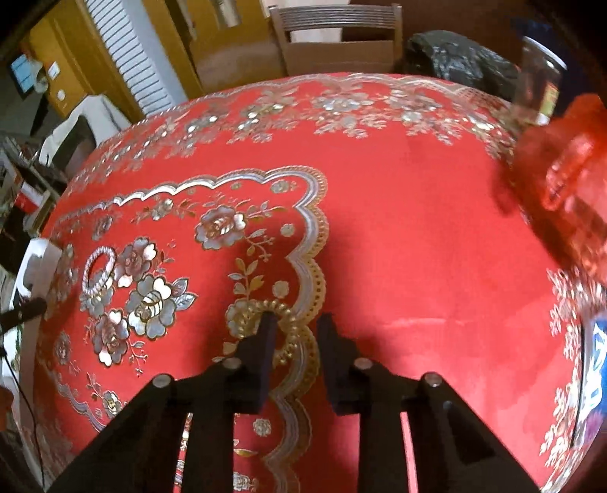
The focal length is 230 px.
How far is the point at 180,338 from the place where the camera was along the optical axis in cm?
14.5

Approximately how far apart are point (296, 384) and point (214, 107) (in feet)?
1.341

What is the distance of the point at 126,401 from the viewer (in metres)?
0.125

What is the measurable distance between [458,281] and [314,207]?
4.74 inches

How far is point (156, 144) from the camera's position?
300mm

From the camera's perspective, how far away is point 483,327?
0.111 m

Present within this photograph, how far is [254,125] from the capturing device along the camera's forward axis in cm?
25.5

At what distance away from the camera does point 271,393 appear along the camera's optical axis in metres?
0.120

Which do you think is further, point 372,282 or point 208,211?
point 208,211

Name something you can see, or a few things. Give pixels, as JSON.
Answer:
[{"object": "wooden chair", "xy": [337, 41]}, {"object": "red plastic bag", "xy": [561, 189]}]

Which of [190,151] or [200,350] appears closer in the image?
[200,350]

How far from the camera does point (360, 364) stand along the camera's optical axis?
0.245ft

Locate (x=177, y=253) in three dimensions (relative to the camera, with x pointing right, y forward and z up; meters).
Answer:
(-0.099, 0.180, 0.005)

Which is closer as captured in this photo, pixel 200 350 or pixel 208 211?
pixel 200 350

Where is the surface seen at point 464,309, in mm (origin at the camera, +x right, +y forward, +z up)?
(112, 120, -33)

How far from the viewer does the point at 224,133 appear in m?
0.260

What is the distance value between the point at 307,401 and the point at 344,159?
19.6 cm

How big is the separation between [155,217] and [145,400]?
20.4 centimetres
